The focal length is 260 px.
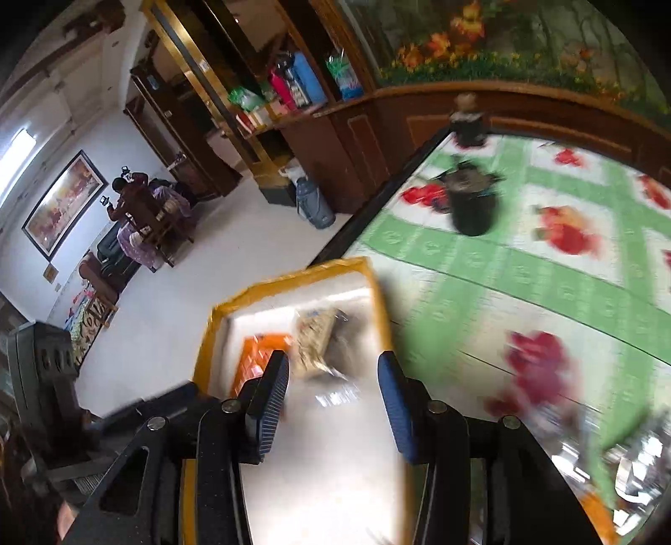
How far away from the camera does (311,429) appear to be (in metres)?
0.180

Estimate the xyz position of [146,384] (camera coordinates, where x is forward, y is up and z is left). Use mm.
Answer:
(1537, -882, 1536)

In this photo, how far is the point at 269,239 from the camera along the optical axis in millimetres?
1971

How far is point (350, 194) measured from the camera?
1.525 metres

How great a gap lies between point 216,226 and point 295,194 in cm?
120.9

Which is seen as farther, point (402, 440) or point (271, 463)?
point (271, 463)

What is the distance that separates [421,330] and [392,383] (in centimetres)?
13.1

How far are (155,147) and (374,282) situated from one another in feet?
15.695

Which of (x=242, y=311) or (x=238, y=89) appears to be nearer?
(x=242, y=311)

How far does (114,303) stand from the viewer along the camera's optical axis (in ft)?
9.591

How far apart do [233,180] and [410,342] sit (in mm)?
3734

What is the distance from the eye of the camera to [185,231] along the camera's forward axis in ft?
9.361

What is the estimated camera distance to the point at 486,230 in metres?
0.244

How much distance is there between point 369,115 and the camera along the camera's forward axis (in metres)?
1.127

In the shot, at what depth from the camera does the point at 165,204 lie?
242.2cm

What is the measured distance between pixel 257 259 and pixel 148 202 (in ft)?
5.441

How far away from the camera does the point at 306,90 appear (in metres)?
1.232

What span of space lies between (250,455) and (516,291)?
231mm

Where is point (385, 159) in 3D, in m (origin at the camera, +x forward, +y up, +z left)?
(1.318, 0.630, -0.279)

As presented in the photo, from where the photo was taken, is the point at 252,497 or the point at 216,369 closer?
the point at 252,497

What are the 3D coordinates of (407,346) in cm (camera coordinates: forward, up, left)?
(20.4, -6.1, -6.1)

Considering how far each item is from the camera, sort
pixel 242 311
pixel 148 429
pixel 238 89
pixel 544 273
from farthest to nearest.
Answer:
pixel 238 89 > pixel 242 311 > pixel 544 273 > pixel 148 429

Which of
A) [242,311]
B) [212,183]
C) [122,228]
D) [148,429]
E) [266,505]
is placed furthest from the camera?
[212,183]
